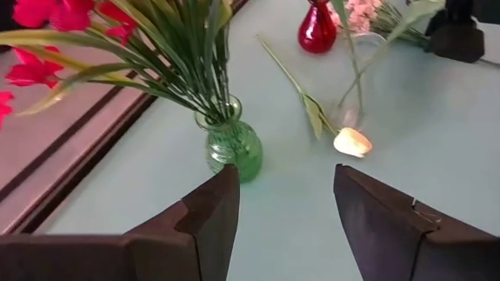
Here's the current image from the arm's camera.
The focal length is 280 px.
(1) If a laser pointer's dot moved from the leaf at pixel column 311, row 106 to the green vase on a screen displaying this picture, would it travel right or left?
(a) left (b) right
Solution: (a)
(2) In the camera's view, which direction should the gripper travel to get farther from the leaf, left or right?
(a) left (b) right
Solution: (a)
